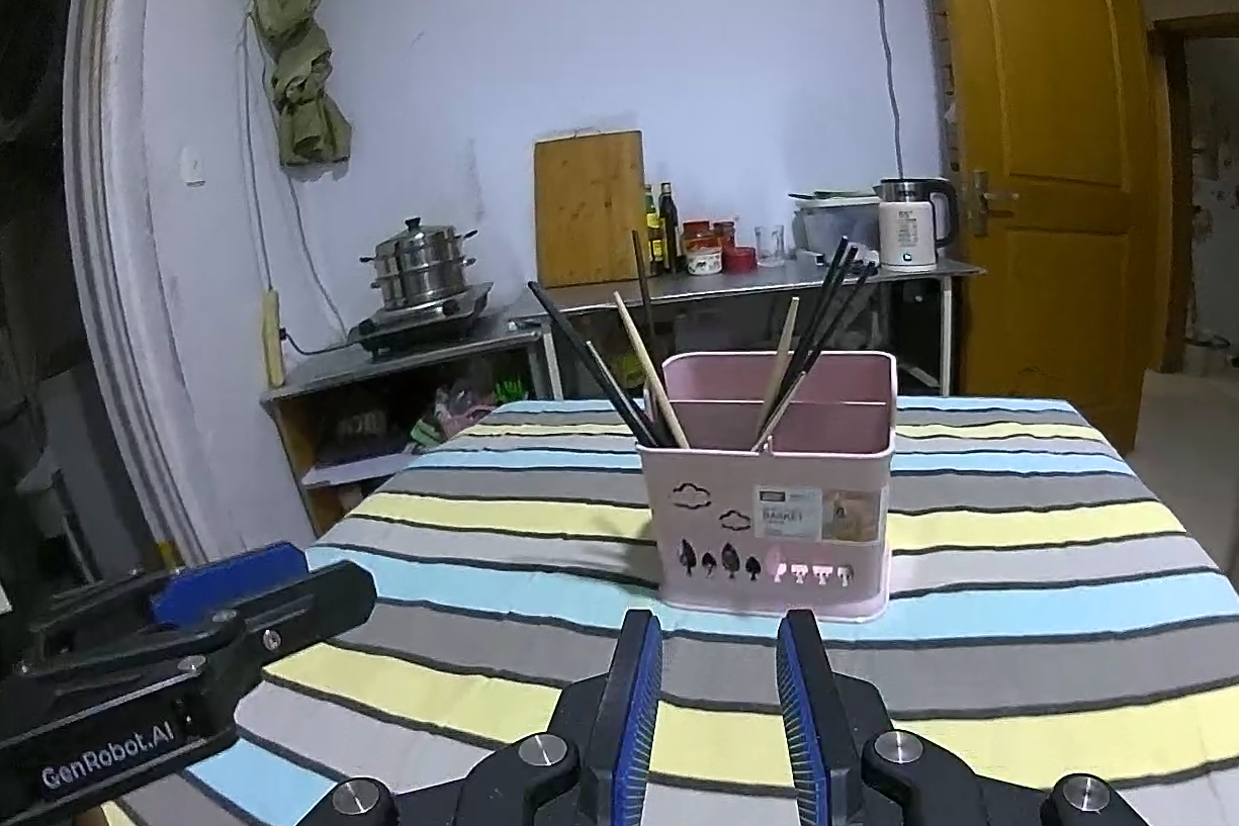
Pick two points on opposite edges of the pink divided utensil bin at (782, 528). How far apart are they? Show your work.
Real size ≈ 13.8 cm
Edge pixels: (644, 477), (888, 487)
Size in pixels = √((888 − 644)² + (487 − 477)²) = 244 px
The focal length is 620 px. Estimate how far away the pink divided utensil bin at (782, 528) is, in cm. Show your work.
Depth = focal length × real size ÷ size in pixels = 620 × 13.8 ÷ 244 = 35.1 cm
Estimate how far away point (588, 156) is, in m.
1.554
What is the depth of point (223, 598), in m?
0.151
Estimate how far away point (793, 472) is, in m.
0.331
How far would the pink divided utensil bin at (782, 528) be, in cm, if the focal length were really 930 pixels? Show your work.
Depth = focal length × real size ÷ size in pixels = 930 × 13.8 ÷ 244 = 52.6 cm
